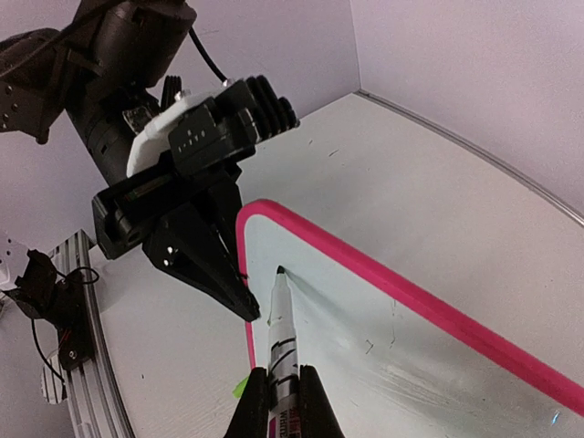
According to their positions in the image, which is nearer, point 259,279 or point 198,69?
point 259,279

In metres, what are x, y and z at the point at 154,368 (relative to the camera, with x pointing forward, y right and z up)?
(0.377, -0.181, -0.206)

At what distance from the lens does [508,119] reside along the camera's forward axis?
0.438 metres

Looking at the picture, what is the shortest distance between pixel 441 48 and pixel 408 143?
200 mm

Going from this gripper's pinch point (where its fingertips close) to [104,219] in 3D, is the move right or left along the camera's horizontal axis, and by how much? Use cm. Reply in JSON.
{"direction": "left", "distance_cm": 9.3}

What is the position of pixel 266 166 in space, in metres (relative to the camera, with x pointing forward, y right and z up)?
(0.604, -0.036, 0.103)

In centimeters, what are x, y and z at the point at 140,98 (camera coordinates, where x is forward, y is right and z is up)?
(17.6, -9.3, 7.8)

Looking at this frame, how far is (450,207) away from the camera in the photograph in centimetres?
44.2

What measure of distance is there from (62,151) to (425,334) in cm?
60.4

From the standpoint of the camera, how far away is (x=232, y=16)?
49.8 cm

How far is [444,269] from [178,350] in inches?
14.85

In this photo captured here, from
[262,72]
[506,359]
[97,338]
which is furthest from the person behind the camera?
[262,72]

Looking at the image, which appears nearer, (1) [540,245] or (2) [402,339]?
(2) [402,339]

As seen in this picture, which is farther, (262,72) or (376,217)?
(262,72)

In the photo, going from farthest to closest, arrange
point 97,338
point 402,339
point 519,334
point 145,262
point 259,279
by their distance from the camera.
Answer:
point 145,262 > point 97,338 > point 519,334 > point 259,279 > point 402,339

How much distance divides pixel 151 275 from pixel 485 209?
551 mm

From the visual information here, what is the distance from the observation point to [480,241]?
0.391 m

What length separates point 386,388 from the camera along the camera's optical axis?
11.8 centimetres

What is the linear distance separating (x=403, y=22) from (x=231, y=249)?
594 mm

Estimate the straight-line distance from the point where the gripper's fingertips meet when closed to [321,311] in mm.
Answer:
41

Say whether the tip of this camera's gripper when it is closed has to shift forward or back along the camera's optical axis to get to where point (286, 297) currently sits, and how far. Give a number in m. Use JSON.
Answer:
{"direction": "forward", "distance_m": 0.028}

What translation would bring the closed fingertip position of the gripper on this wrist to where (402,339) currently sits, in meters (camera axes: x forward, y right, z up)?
(0.007, 0.039, 0.009)

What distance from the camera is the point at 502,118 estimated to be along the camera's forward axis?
0.449 m

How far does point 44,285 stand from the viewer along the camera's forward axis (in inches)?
14.21

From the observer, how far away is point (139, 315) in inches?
17.38

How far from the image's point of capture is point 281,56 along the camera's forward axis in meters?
0.599

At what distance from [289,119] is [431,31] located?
1.797 feet
